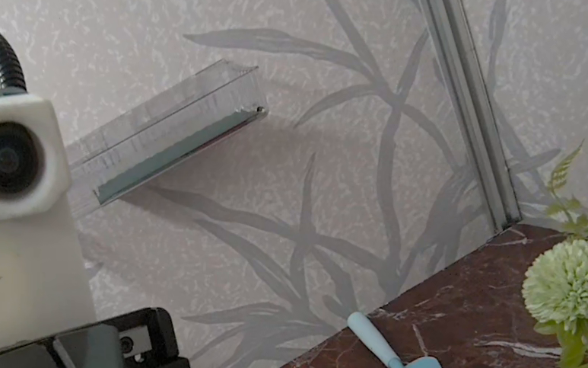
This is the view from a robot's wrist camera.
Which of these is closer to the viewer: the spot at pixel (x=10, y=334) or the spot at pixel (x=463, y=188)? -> The spot at pixel (x=10, y=334).
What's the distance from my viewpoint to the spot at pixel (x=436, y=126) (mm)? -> 899 millimetres.
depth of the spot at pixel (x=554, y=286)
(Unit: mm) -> 433 millimetres.
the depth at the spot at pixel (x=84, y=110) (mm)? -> 690 millimetres.
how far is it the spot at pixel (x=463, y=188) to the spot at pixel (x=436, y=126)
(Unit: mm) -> 107 millimetres.
